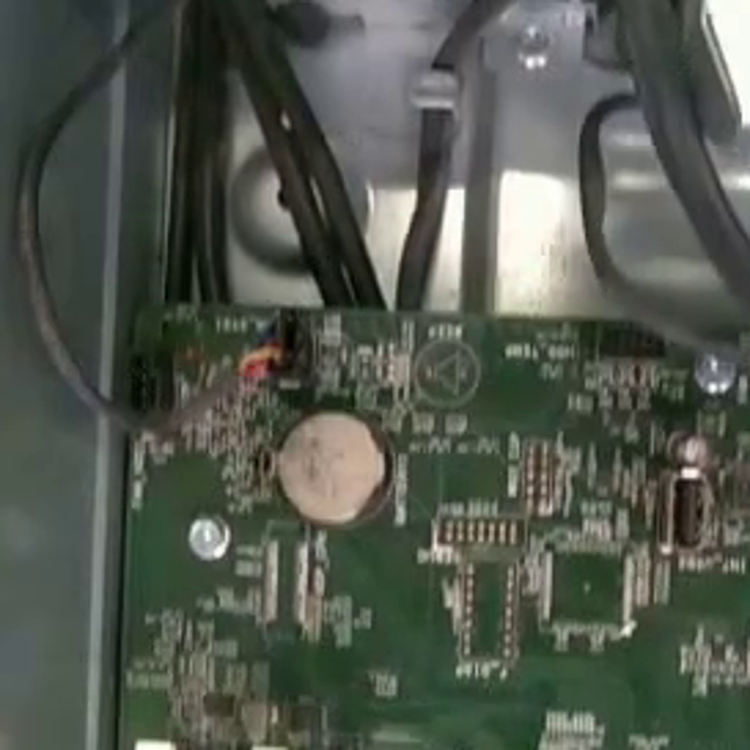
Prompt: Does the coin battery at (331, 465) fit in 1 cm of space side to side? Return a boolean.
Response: false

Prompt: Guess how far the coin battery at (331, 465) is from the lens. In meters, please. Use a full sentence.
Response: The z-distance from the camera to the coin battery at (331, 465) is 0.201 m.

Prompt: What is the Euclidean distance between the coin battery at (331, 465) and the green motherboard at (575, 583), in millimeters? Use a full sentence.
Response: As the crow flies, the coin battery at (331, 465) to the green motherboard at (575, 583) is 51 mm.

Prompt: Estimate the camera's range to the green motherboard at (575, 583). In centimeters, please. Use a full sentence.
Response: The green motherboard at (575, 583) has a depth from the camera of 20.6 cm.

